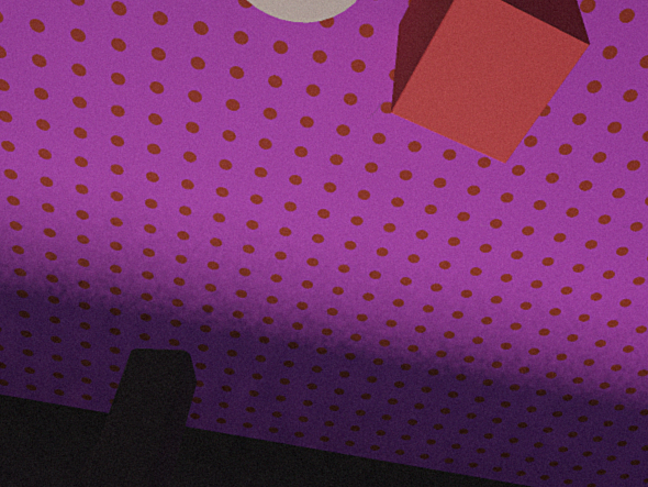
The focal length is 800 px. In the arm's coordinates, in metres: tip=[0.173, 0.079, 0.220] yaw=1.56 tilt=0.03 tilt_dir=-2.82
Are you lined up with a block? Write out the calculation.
Block: at (486, 58)
Spot straight below the gripper: above the image
Gap right in the image ~ 0.010 m
Gap up in the image ~ -0.020 m
Image right, in the arm's axes = (cos(yaw), sin(yaw)) = (cos(1.56), sin(1.56)) = (0.011, 1.000)
Image up, in the arm's axes = (-sin(yaw), cos(yaw)) = (-1.000, 0.011)
Move = gap right * image right + gap up * image up = 0.010 * (0.011, 1.000) + (-0.020) * (-1.000, 0.011) = (0.020, 0.010) m
Target = tip + move = (0.173, 0.079) + (0.020, 0.010) = (0.193, 0.089) m
Length of the move = sqrt(0.020**2 + 0.010**2) = 0.022 m
Lined up (within 0.02 m)? 0.022 >= 0.02, so no
